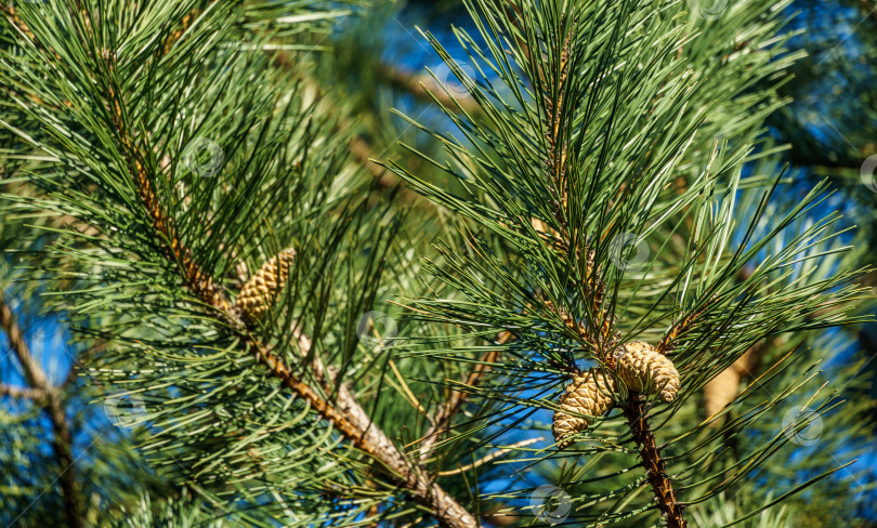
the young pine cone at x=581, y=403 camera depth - 74.1 cm
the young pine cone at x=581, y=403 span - 5.8 cm
